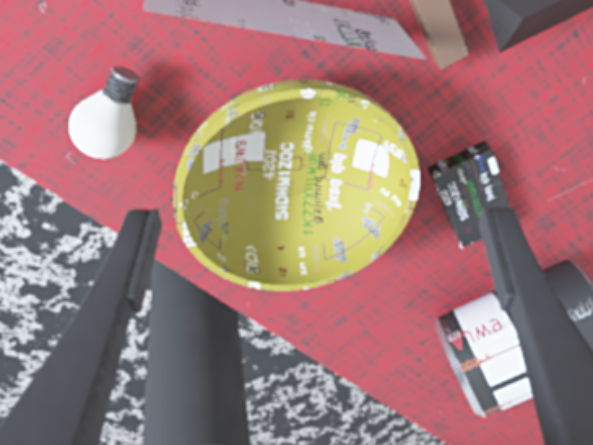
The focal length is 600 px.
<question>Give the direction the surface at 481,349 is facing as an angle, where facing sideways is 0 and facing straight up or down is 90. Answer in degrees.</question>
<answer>28°</answer>
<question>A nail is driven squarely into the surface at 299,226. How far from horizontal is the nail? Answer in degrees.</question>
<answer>58°</answer>
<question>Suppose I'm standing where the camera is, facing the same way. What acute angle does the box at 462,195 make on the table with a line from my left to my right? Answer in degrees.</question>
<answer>65°</answer>
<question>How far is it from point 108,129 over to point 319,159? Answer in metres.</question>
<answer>0.120 metres</answer>
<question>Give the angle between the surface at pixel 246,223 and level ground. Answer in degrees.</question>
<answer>33°</answer>
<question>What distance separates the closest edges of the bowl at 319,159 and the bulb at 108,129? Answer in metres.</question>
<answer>0.026 metres</answer>
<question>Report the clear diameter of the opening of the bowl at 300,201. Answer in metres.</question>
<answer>0.121 metres</answer>
